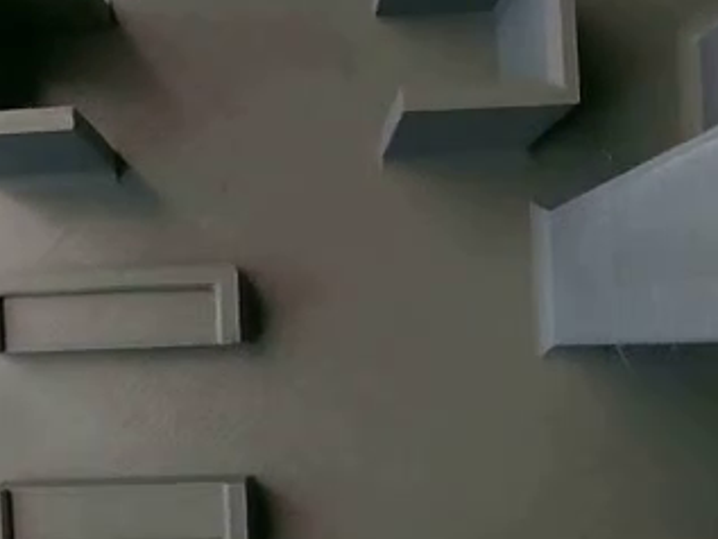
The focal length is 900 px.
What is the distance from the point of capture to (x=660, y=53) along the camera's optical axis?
21.5 centimetres

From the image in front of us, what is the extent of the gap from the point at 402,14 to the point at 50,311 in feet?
0.34

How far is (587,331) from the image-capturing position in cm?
18.2

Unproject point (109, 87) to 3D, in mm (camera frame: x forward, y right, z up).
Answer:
(205, -57, 42)

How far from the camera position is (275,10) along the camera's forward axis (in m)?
0.21

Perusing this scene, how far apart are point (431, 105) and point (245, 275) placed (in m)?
0.06

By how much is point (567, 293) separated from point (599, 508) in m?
0.05

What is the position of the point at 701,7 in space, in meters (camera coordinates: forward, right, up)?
(0.216, 0.076, 0.058)

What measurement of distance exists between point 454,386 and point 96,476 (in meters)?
0.08

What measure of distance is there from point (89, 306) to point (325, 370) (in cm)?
5.4

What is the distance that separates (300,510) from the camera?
0.657ft

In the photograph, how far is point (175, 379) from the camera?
20.0 cm

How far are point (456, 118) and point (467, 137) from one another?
14 mm

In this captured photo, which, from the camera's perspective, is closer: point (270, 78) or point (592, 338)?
point (592, 338)

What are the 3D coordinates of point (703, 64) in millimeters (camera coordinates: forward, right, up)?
(209, 74, 44)

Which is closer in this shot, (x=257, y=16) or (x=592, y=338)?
(x=592, y=338)

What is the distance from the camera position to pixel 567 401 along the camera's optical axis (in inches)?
8.16

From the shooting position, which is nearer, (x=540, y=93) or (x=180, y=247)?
(x=540, y=93)

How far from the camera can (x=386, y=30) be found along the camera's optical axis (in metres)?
0.21

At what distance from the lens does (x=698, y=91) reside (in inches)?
8.30

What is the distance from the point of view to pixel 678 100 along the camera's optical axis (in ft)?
0.70
